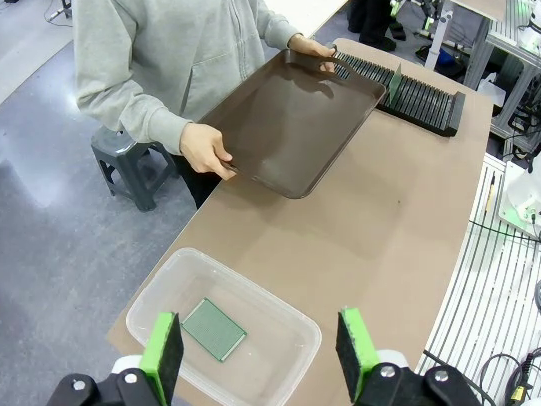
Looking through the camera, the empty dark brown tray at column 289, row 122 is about 29.8 in away.
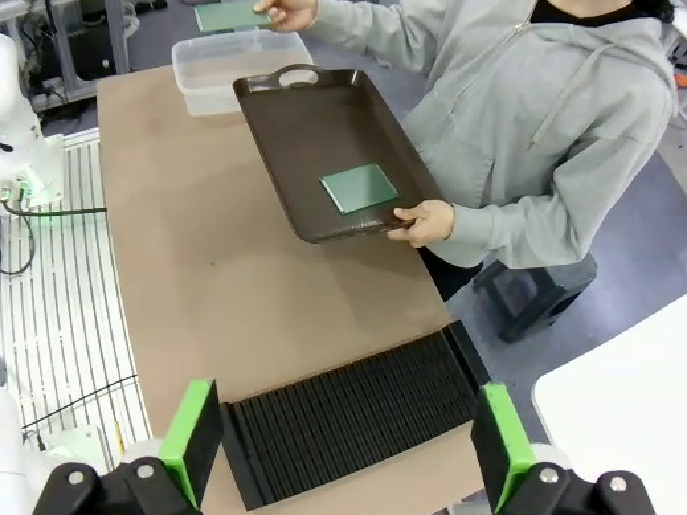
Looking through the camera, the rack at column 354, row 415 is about 30.3 in away.
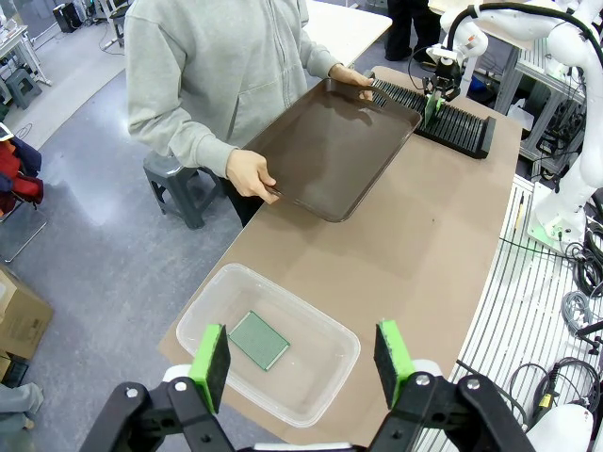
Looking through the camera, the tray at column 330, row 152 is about 29.2 in away.
